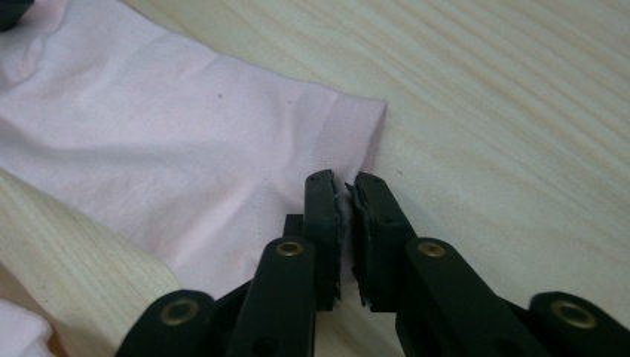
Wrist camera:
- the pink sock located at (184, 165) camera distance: 0.096 m
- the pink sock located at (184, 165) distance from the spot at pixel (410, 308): 0.072 m
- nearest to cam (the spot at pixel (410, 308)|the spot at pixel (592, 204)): the spot at pixel (410, 308)
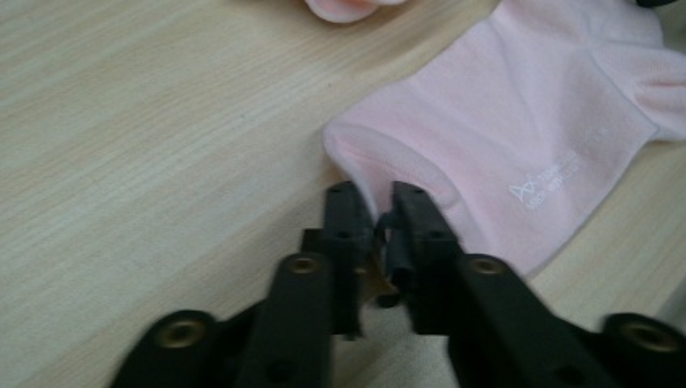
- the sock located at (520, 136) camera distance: 0.119 m
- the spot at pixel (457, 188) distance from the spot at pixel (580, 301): 0.060 m
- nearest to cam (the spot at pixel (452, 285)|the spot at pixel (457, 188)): the spot at pixel (452, 285)
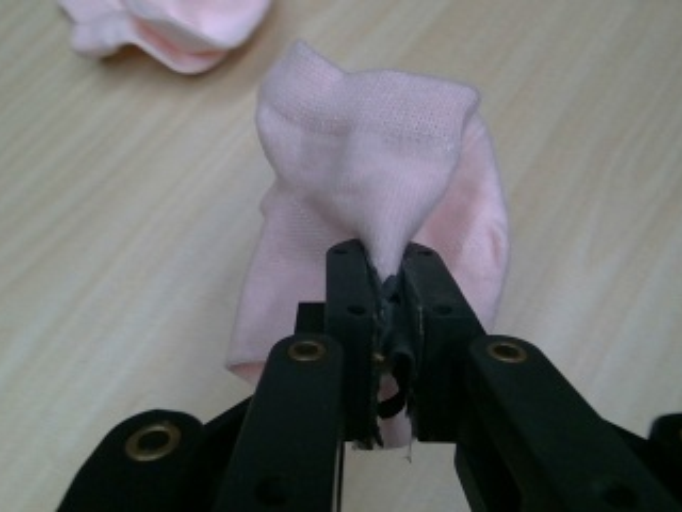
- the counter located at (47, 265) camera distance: 0.188 m
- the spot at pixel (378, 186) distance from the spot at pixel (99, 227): 0.143 m
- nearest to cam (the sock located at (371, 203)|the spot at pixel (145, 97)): the sock located at (371, 203)
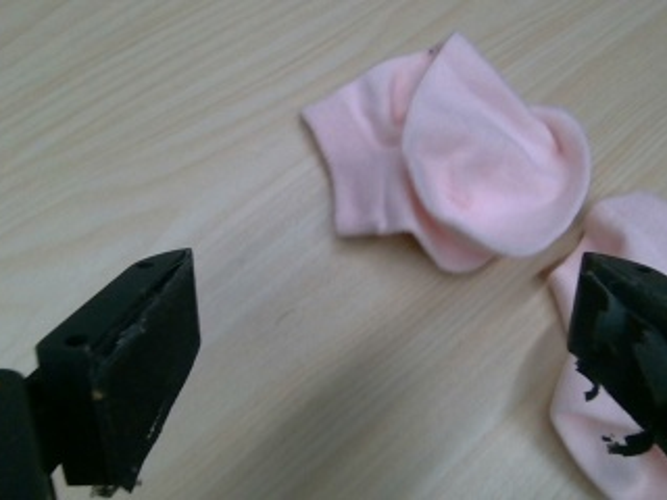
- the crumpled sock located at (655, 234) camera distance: 0.163 m
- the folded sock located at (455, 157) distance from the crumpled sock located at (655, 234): 0.079 m
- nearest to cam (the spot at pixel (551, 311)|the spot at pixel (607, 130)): the spot at pixel (551, 311)
